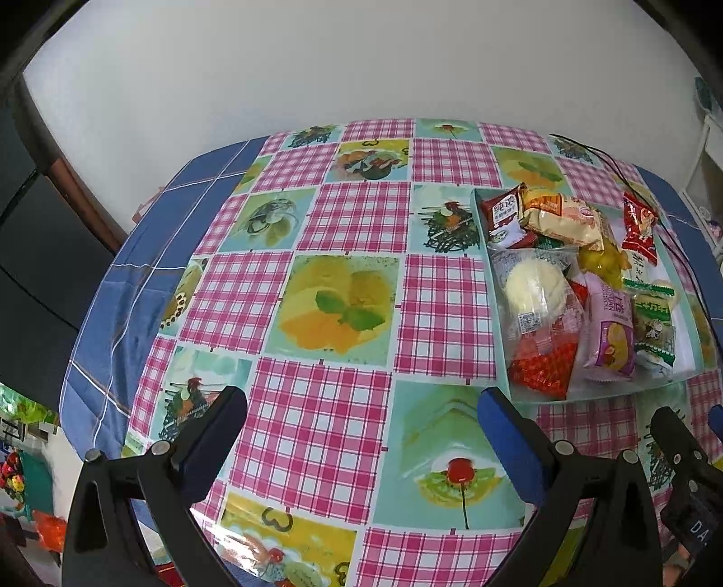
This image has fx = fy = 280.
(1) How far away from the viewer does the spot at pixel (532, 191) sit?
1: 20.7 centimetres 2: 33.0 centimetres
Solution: 1
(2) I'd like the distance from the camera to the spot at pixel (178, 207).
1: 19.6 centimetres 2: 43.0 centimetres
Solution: 2
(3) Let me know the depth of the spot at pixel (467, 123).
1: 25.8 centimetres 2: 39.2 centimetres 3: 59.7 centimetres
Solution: 2
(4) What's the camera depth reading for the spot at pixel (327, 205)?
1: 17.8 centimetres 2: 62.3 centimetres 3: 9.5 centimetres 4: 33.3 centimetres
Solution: 4
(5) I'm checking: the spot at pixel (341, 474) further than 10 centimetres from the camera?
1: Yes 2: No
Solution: 1
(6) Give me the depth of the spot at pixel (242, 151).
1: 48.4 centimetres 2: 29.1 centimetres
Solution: 1
